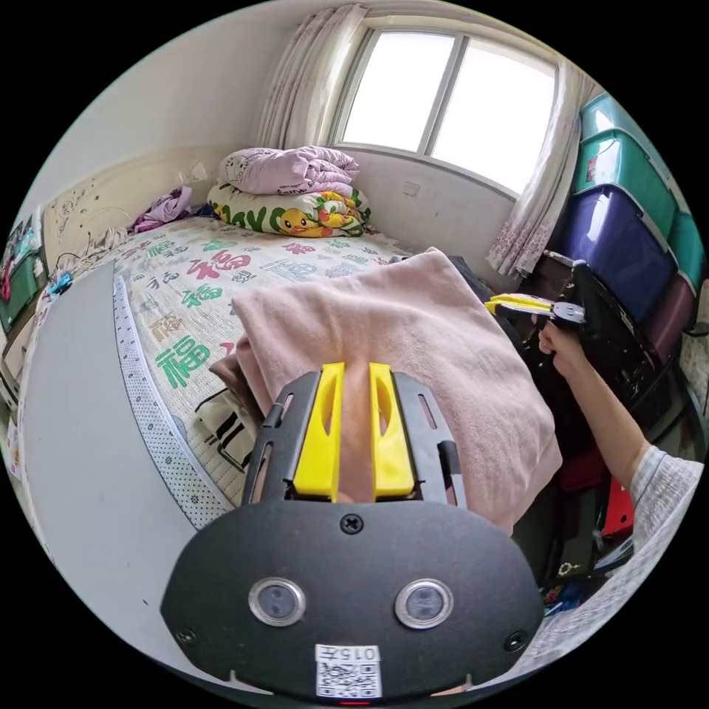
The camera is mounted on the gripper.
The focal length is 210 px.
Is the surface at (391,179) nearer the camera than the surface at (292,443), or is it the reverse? the surface at (292,443)
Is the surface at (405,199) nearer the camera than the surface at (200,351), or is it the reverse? the surface at (200,351)
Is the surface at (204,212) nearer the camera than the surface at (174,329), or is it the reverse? the surface at (174,329)
